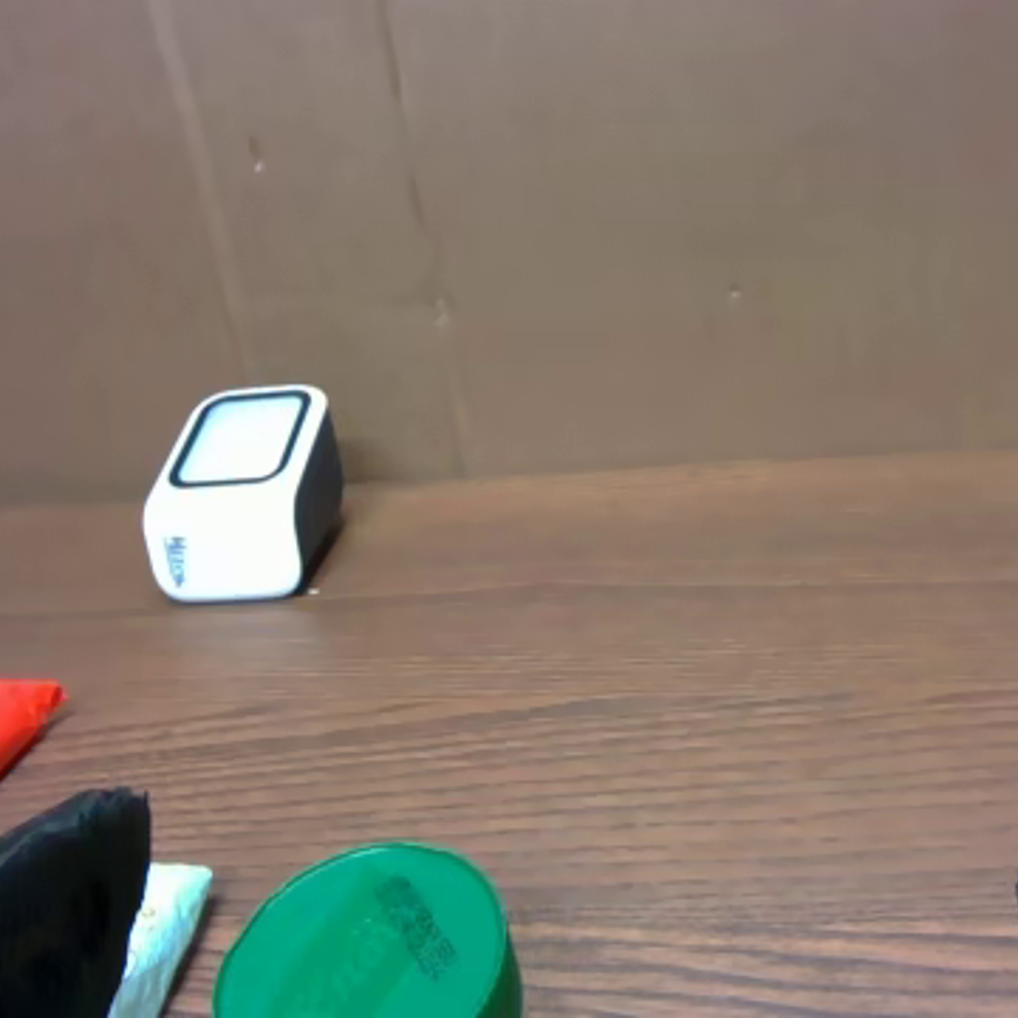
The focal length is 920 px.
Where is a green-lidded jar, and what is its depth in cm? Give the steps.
Location: (374, 943)
Edges: (247, 930), (507, 930)
Apparent size = 507 - 247 = 260 px
Real size ~ 6.2 cm
Distance from the camera = focal length * real size / apparent size = 920 * 6.2 / 260 = 21.9 cm
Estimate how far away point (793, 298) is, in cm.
57.5
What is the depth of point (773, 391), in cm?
60.2
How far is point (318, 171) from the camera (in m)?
0.57
